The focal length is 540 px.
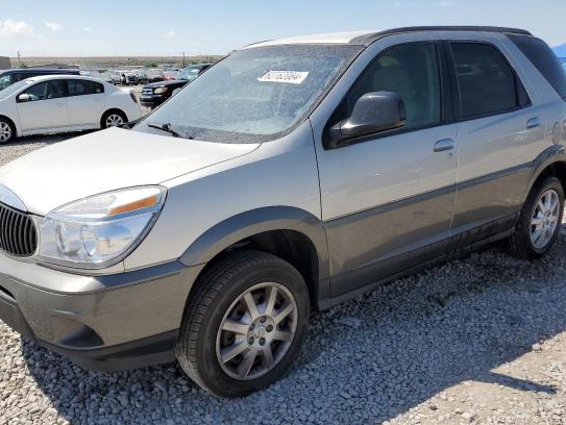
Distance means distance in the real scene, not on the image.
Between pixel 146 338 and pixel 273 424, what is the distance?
0.79 m

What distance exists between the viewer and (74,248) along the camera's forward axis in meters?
2.38

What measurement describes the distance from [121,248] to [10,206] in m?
0.72

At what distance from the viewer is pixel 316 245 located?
298 cm

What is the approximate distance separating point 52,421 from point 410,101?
2.75 m

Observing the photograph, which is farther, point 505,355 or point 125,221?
point 505,355

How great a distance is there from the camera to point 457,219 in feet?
12.5

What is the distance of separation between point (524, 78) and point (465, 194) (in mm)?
1244

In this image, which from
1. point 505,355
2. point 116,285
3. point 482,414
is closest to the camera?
point 116,285

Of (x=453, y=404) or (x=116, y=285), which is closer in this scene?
(x=116, y=285)

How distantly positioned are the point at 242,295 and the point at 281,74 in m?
1.45

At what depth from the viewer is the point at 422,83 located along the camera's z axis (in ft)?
11.8

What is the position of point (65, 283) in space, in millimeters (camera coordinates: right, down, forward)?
(-943, 309, 2343)

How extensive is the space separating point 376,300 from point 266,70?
1843mm

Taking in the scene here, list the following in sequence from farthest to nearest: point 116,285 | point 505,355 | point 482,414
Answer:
point 505,355, point 482,414, point 116,285

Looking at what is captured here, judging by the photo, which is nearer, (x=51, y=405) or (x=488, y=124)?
(x=51, y=405)

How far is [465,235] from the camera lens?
3.93 m

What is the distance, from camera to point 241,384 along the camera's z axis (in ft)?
9.38

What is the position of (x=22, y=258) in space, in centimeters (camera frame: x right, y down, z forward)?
(-123, 22, 256)

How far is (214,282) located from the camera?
261 centimetres

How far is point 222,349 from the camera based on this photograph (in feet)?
9.15

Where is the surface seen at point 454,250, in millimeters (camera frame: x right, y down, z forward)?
(1233, 273, 3928)

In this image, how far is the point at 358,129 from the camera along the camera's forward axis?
2910 millimetres
